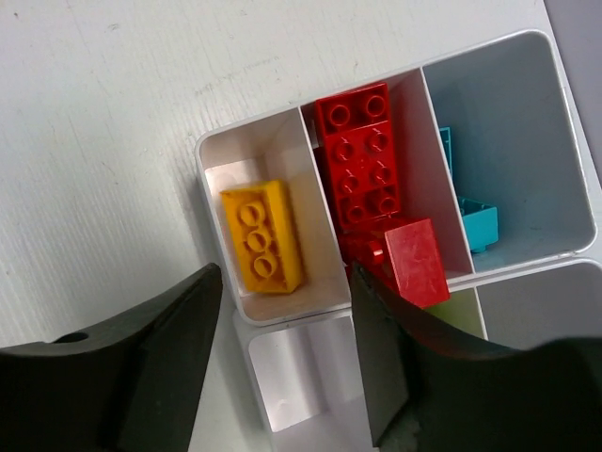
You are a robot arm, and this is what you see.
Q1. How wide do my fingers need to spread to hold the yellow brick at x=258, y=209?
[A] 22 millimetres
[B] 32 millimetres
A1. B

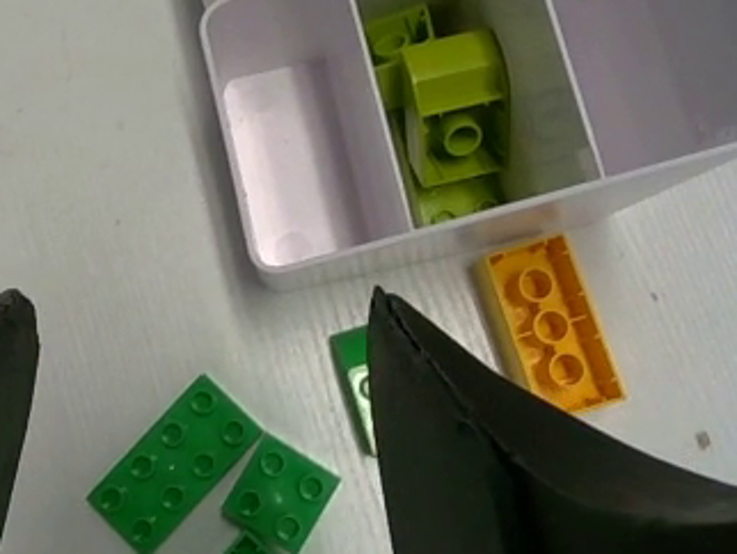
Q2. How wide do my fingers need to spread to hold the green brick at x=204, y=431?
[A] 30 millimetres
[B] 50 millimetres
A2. A

